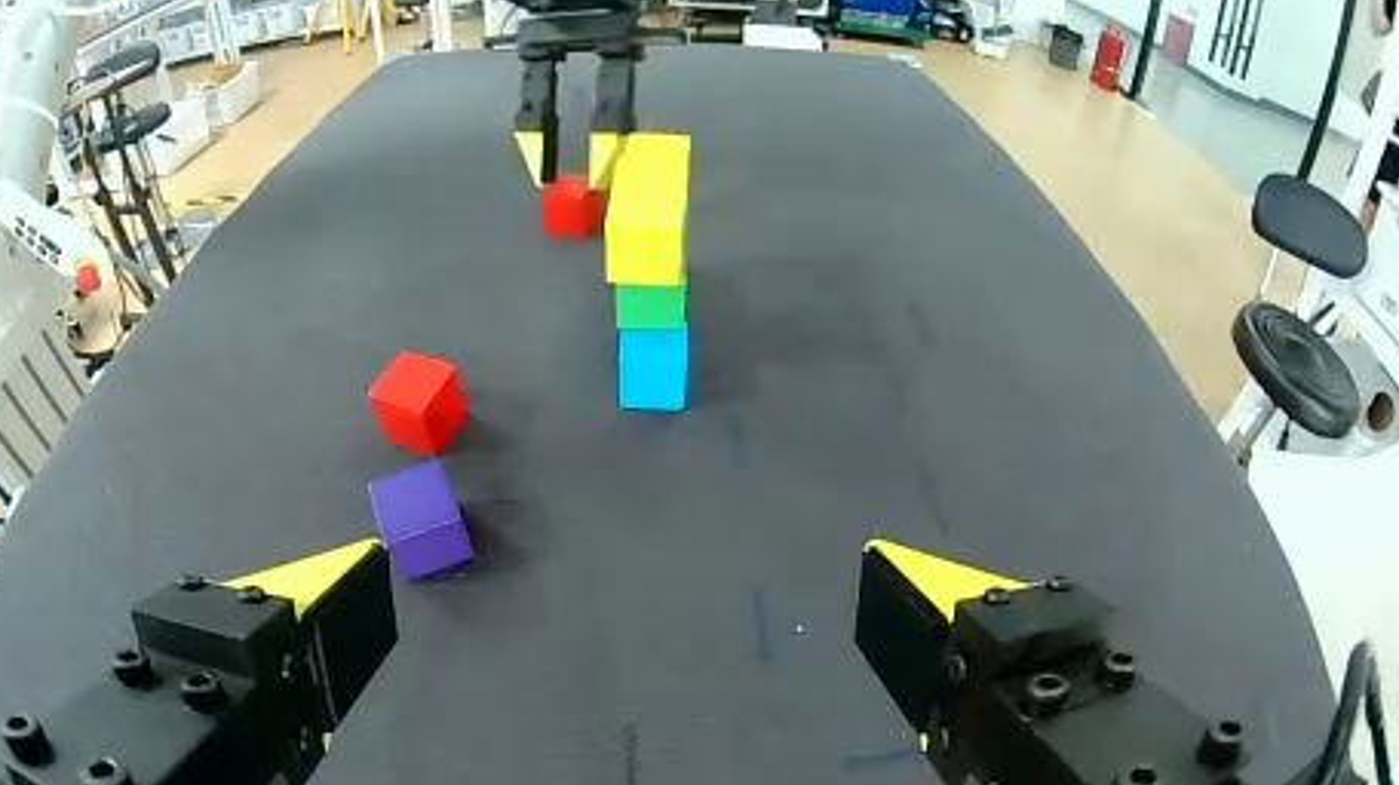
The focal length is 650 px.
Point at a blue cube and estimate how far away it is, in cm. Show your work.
Position in the image: (651, 375)
Endpoints: (655, 329), (655, 409)
Span in the image = 409 - 329 = 80 px
Actual span ≈ 3.7 cm
Depth = focal length * actual span / span in the image = 650 * 3.7 / 80 = 30.1 cm
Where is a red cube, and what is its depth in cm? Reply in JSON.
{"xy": [421, 394], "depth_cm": 26.0}
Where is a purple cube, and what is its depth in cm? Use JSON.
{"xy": [421, 522], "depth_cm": 21.0}
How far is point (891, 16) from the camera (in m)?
3.575
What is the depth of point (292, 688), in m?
0.064
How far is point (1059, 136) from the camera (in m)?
2.630
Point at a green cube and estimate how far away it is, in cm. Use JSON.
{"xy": [645, 308], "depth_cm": 27.9}
